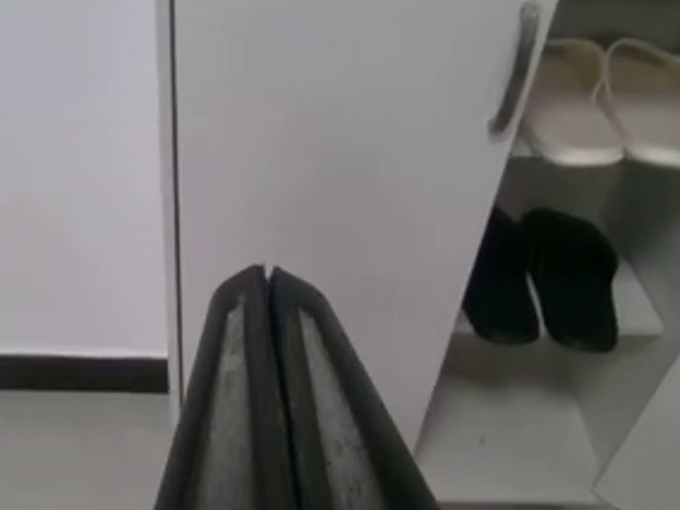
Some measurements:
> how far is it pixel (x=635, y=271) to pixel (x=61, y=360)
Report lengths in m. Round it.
0.80
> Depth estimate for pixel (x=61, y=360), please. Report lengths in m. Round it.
1.17
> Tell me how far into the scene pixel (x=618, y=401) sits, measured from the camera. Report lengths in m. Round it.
1.01
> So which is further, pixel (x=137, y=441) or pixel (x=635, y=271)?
pixel (x=137, y=441)
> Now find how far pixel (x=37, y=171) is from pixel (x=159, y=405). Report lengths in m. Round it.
0.44
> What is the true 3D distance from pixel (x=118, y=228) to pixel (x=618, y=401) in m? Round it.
0.66
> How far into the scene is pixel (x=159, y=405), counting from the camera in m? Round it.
1.21
